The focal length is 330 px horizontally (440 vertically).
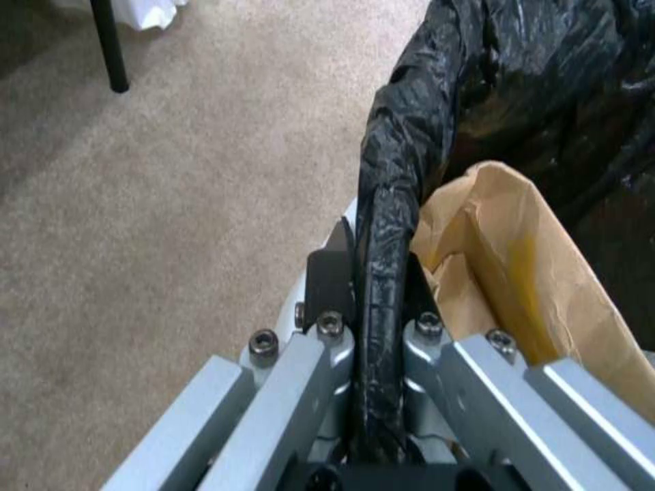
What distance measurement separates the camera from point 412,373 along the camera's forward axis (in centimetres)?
8.9

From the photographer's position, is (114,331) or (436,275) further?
(114,331)

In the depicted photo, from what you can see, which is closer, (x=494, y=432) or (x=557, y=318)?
(x=494, y=432)

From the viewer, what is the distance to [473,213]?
163 millimetres

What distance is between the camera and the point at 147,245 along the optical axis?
0.429 metres

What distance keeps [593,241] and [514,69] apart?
0.353 feet

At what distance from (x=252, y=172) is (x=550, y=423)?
1.614ft

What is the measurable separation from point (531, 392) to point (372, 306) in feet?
0.126

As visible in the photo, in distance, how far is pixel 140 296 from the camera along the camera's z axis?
15.78 inches

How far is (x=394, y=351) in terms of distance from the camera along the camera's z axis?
0.088 meters

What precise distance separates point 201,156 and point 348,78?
1.061ft

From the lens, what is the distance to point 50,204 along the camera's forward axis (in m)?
0.418

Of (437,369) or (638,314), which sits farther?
(638,314)

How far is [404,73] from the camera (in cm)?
11.8

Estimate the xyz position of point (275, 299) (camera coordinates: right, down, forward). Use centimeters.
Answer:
(-6.9, 5.7, 44.4)

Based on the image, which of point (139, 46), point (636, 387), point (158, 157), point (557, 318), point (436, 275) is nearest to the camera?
point (636, 387)

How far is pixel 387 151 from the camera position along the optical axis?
0.106 metres

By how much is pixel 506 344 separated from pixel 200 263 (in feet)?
1.335

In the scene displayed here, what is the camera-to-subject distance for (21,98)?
18.42 inches

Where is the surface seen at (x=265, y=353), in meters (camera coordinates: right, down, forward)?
(-0.016, 0.022, 0.089)

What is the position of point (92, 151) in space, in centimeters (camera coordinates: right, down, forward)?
(-32.6, -9.5, 46.3)

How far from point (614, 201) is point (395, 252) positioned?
0.536 ft

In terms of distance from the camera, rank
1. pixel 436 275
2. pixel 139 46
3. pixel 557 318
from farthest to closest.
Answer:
pixel 139 46, pixel 436 275, pixel 557 318
